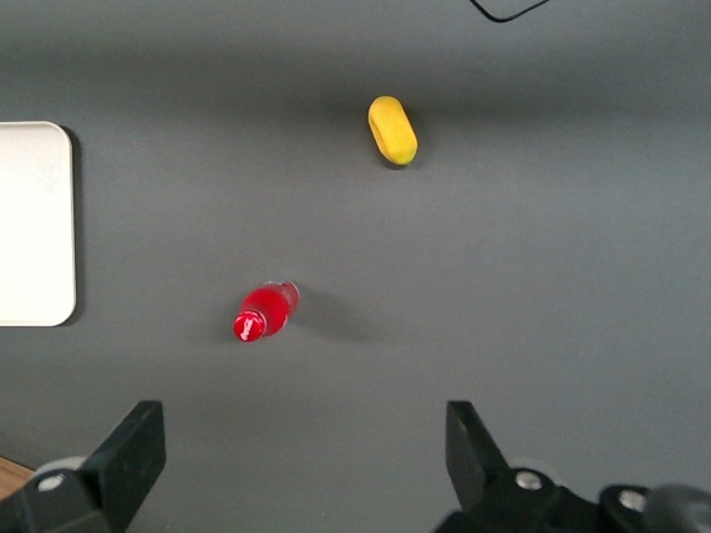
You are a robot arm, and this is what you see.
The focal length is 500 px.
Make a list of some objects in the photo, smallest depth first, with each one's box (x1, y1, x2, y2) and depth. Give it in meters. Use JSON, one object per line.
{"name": "red bottle", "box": [234, 281, 300, 342], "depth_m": 0.503}
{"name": "yellow plastic object", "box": [369, 96, 417, 166], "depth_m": 0.569}

